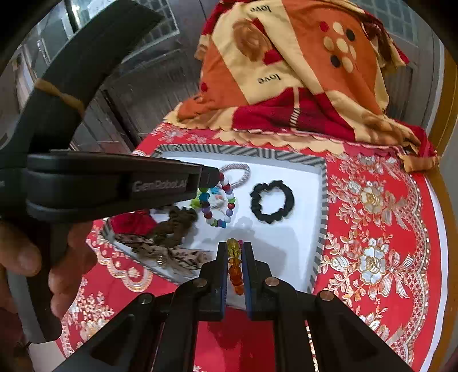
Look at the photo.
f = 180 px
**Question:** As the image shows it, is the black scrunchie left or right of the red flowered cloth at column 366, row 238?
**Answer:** left

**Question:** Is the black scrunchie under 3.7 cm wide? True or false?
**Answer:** false

